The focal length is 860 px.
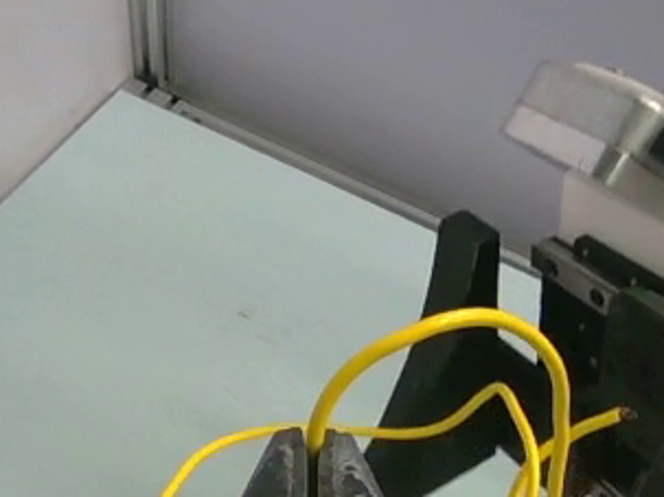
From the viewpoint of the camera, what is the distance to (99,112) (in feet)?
2.75

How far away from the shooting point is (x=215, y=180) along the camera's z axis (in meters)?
0.80

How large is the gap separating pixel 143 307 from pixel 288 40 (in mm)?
292

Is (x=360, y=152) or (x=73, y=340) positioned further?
(x=360, y=152)

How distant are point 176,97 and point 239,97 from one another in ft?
0.21

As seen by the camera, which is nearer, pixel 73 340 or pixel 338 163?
pixel 73 340

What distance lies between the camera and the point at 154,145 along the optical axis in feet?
2.69

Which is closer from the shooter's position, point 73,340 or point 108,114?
point 73,340

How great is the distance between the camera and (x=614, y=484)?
10.76 inches

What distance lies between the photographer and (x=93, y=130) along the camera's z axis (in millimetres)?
823

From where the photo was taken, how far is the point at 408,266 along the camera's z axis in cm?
76.4

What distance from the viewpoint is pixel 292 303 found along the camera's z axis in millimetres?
721

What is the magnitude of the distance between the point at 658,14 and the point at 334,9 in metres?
0.27

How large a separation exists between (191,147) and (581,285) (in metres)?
0.61

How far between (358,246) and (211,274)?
5.30 inches

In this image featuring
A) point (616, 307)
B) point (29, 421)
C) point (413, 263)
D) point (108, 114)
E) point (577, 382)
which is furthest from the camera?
point (108, 114)

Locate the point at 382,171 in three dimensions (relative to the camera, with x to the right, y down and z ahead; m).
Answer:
(0.050, -0.075, 0.870)

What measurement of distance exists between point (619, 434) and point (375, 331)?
0.46 metres

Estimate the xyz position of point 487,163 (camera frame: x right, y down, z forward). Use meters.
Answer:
(0.144, -0.078, 0.808)

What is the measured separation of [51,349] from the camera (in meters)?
0.66

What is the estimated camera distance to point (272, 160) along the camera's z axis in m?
0.83

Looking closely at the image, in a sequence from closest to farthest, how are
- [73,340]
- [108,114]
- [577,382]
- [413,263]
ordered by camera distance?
[577,382]
[73,340]
[413,263]
[108,114]

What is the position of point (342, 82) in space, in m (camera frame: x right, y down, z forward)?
(0.010, -0.154, 0.824)
